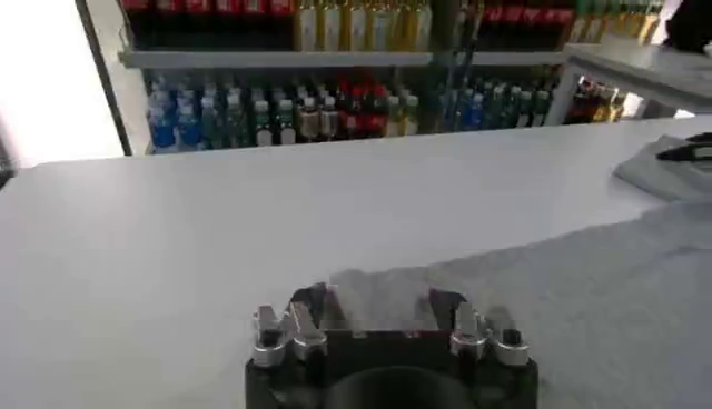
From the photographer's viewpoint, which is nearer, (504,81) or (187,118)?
(187,118)

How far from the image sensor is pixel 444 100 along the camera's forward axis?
47.85 inches

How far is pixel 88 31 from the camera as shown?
0.815 meters

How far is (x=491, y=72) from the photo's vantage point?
132.4 cm

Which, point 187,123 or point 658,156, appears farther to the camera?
point 187,123

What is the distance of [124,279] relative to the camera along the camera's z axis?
219mm

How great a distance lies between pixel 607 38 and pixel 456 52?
0.566 m

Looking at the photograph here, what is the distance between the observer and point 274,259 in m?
0.241

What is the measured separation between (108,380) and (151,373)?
0.018m

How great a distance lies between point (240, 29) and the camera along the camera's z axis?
97.7 centimetres

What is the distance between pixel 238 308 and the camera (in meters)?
0.208

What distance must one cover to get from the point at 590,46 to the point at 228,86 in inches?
44.44

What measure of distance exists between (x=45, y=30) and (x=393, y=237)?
5.748 feet

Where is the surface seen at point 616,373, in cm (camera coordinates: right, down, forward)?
(13.6, 8.7, 19.1)

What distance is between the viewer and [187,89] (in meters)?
1.031

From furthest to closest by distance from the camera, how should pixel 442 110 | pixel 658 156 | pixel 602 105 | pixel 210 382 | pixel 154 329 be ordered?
pixel 602 105
pixel 442 110
pixel 658 156
pixel 154 329
pixel 210 382

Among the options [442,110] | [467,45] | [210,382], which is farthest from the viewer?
[442,110]

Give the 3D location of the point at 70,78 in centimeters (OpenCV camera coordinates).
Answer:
(-115.7, -53.0, 147.1)

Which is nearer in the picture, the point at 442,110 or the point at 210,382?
the point at 210,382

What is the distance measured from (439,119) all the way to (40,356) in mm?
1219

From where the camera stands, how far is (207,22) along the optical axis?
3.116ft

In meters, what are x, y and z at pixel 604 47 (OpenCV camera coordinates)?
(0.775, -0.508, 1.139)

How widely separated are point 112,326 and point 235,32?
96.9 cm
